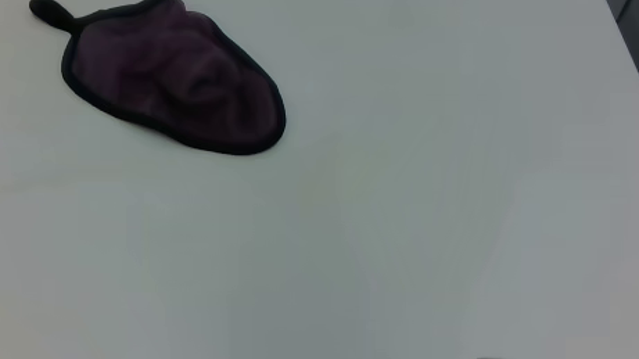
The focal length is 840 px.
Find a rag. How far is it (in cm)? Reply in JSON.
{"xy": [172, 76], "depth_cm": 58.9}
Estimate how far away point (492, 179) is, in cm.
57.6
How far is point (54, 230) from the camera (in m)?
0.544
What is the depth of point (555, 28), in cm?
65.7
